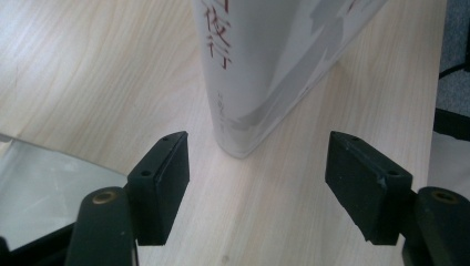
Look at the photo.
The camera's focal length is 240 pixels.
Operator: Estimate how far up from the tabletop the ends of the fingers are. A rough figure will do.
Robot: About 11 cm
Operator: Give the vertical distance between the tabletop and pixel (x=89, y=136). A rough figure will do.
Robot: About 0 cm
